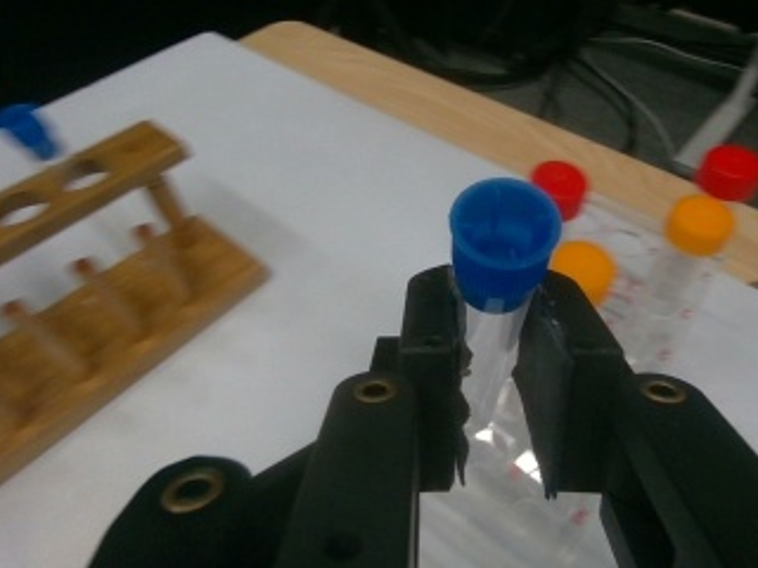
Query: I'm curious how wide the blue cap at (503, 216) is. Use cm. Format: JSON
Result: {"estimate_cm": 1.3}
Query: Looking at this photo, what's the depth of the blue cap at (503, 216)? Use cm. Format: JSON
Result: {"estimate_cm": 6.7}
